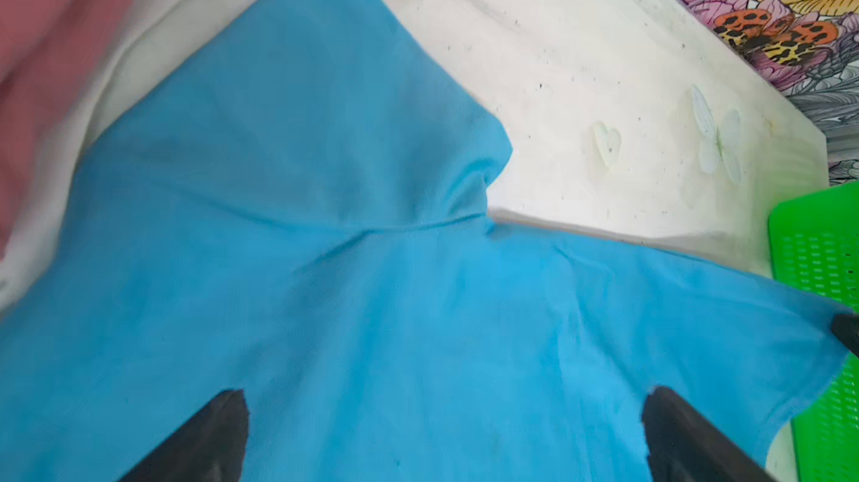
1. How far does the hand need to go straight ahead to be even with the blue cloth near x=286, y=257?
8.3 centimeters
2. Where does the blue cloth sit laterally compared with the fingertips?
Left by 7.1 centimeters
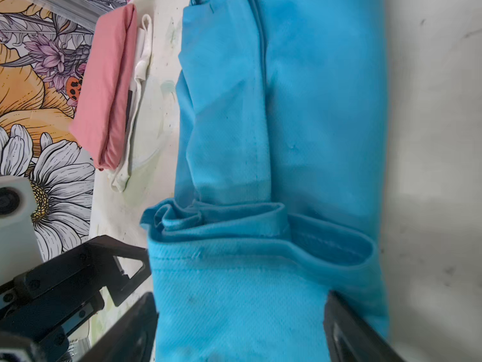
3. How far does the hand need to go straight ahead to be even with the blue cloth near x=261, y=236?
2.1 centimeters
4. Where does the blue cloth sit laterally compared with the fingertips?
Right by 1.0 centimeters
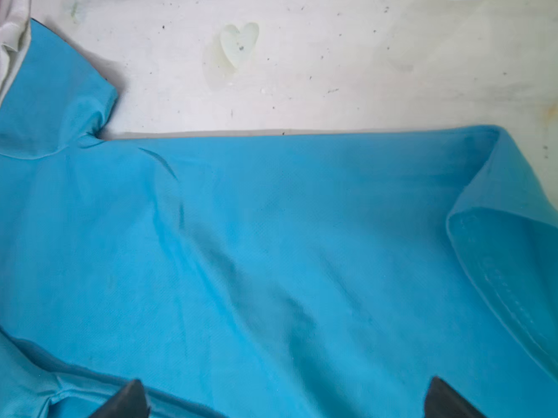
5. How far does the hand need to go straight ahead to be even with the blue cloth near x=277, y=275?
9.9 centimeters
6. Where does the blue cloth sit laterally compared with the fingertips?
Left by 0.7 centimeters
